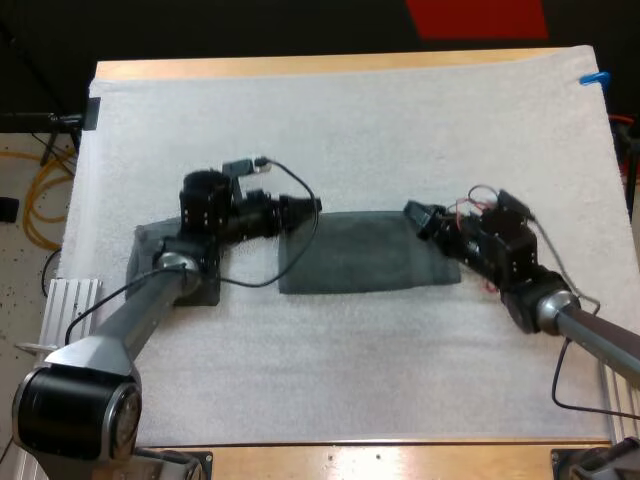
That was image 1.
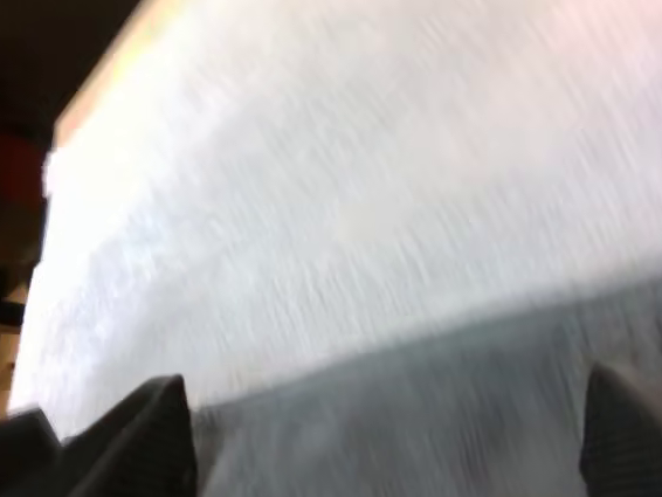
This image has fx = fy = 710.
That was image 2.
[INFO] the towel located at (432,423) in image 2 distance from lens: 22.2 cm
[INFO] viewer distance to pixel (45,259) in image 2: 58.4 cm
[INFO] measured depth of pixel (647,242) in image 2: 18.1 cm
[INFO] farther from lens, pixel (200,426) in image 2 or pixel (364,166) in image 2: pixel (200,426) in image 2
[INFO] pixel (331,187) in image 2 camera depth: 29.5 cm
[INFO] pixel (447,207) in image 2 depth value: 24.0 cm
